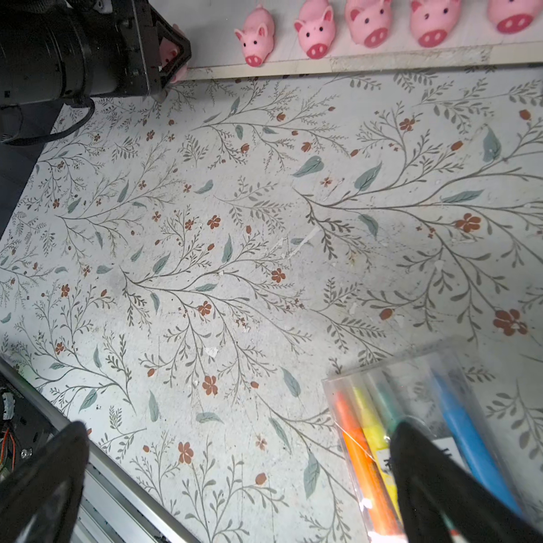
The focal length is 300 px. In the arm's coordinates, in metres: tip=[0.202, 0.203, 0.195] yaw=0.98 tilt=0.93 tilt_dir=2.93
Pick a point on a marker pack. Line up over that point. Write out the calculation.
Marker pack: pixel (432, 399)
Going straight down, the gripper lands at: (332, 409)
Gap right in the picture ≈ 0.068 m
Gap up in the picture ≈ 0.007 m
Picture right, in the arm's axes = (cos(yaw), sin(yaw)) = (cos(0.98), sin(0.98)) = (0.557, 0.830)
Picture up, in the arm's axes = (-sin(yaw), cos(yaw)) = (-0.830, 0.557)
Move = gap right × picture right + gap up × picture up = 0.068 × (0.557, 0.830) + 0.007 × (-0.830, 0.557) = (0.032, 0.060) m
Goal = tip + move = (0.202, 0.203) + (0.032, 0.060) = (0.234, 0.263) m
Length of the move = √(0.032² + 0.060²) = 0.068 m
Lined up already (within 0.02 m)? 0.068 ≥ 0.02, so no
